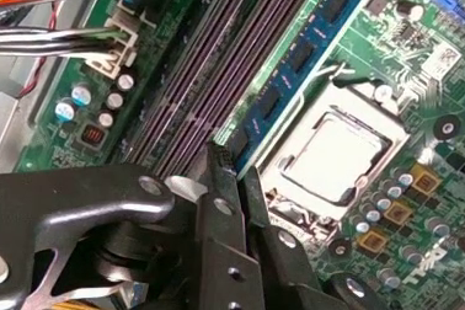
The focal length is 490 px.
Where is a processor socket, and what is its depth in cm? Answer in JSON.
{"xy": [341, 143], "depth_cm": 21.0}
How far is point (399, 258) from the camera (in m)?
0.248
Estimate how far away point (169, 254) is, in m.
0.117
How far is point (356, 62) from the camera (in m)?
0.197
